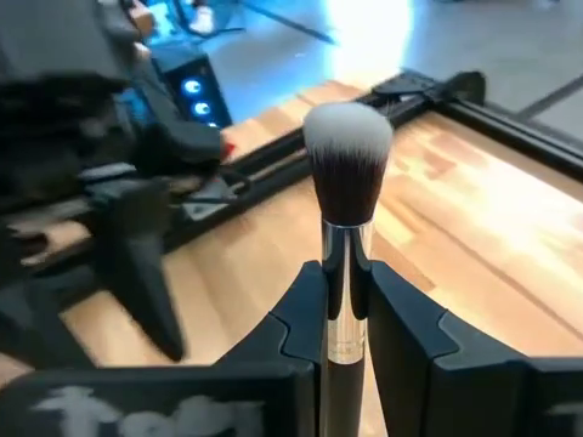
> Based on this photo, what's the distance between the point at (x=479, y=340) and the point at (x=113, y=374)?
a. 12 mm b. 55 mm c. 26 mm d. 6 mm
b.
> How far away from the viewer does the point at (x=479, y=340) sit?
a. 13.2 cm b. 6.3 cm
b.
